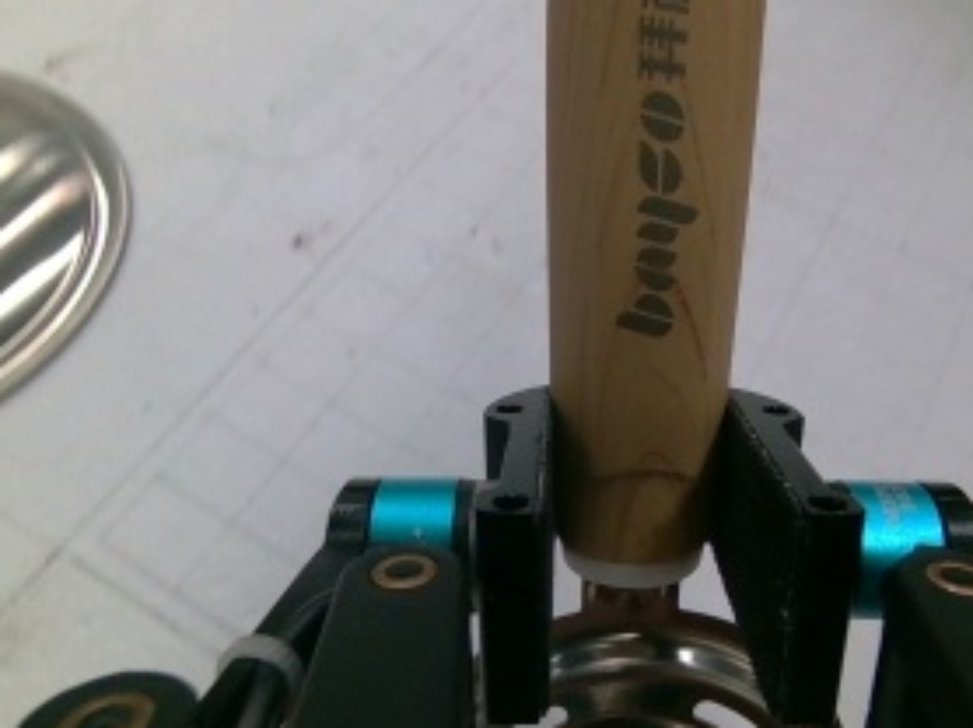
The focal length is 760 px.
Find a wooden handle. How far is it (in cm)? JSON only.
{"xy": [652, 57], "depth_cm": 8.2}
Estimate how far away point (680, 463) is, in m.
0.09
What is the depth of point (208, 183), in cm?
23.9
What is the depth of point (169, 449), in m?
0.20
